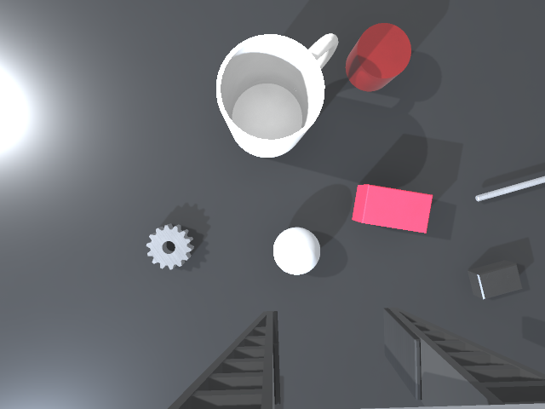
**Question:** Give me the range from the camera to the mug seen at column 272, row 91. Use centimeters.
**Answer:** I'd estimate 37.3 centimeters.

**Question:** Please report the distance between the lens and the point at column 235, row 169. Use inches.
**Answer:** It's roughly 14.9 inches from the lens.

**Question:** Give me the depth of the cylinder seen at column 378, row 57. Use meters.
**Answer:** The camera is 0.335 meters from the cylinder seen at column 378, row 57.

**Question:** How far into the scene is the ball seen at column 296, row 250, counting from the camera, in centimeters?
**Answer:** Depth: 34.1 centimeters.

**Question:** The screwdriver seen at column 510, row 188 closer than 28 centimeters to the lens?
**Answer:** no

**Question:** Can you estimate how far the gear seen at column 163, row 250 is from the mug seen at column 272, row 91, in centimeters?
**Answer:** About 17.9 centimeters.

